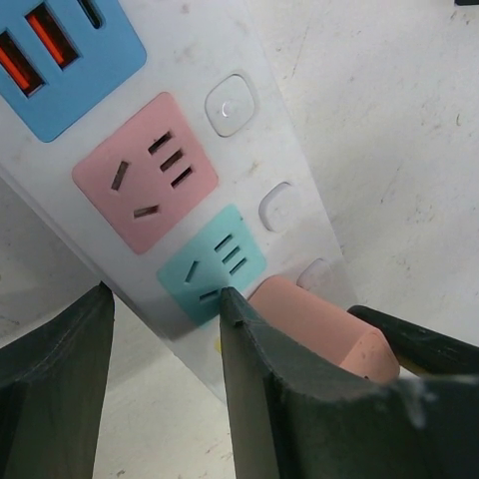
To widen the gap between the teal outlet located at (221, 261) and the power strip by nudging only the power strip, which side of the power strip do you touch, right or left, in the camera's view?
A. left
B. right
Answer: B
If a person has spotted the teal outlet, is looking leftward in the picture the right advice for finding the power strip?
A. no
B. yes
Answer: B
